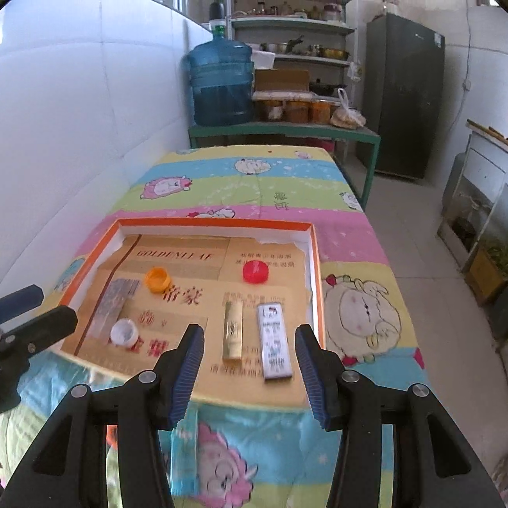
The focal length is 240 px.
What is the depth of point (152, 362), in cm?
21.1
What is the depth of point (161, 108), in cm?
60.8
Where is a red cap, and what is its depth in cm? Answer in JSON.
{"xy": [254, 270], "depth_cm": 27.2}
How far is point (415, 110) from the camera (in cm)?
126.9
